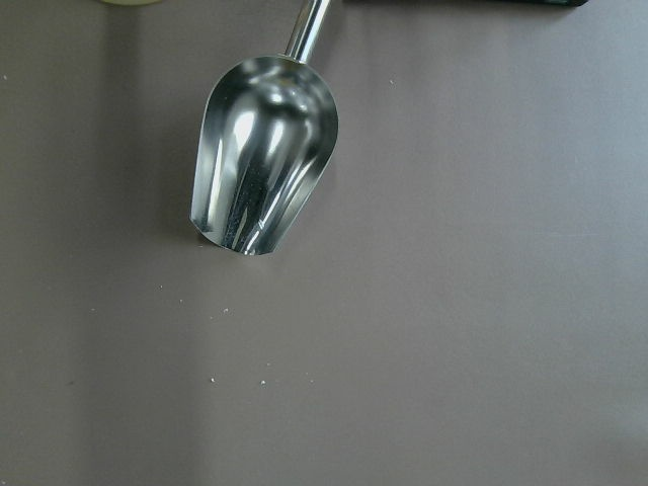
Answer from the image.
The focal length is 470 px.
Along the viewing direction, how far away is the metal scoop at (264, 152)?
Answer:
349 mm
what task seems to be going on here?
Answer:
it may be a scooping task, but nothing is being scooped in view, so i can't be sure.
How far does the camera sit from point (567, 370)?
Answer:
392 mm
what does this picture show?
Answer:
a shiny metal scoop lies on a plain grayish-brown surface with a few small crumbs, and the edges of a yellowish item and a dark item peek in at the top.
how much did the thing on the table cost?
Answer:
i can't tell its price from a photo.
